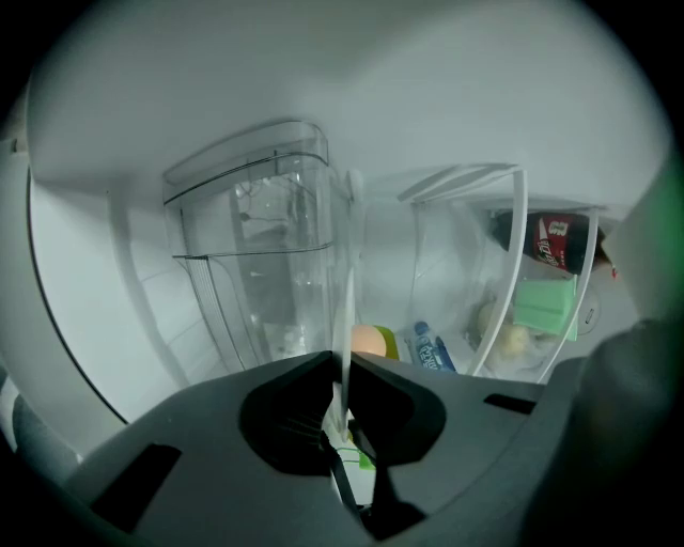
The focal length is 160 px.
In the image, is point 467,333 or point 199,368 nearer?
point 199,368

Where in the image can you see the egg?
(369,342)

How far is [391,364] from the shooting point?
0.262 feet

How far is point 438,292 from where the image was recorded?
0.397 meters

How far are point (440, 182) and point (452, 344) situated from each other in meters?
0.452

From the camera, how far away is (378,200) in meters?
0.336

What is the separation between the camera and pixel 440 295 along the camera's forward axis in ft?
1.308

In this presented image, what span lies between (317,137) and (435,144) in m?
0.082

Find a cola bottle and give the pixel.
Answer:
(560,240)

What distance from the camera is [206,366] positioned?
0.473ft

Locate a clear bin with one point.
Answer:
[257,236]

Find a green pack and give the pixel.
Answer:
[548,306]

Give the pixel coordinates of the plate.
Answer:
[344, 299]

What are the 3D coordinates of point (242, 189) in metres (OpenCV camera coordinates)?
(-0.061, -0.054, 0.087)

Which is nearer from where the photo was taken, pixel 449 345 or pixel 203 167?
pixel 203 167

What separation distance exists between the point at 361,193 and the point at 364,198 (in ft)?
0.163

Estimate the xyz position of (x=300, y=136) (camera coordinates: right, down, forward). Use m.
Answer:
(-0.020, -0.074, 0.069)

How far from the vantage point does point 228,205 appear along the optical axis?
0.298 ft

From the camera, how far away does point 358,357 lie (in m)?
0.092

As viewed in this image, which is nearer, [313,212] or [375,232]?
[313,212]

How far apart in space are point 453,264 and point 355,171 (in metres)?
0.362

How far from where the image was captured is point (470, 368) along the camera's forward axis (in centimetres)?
14.7
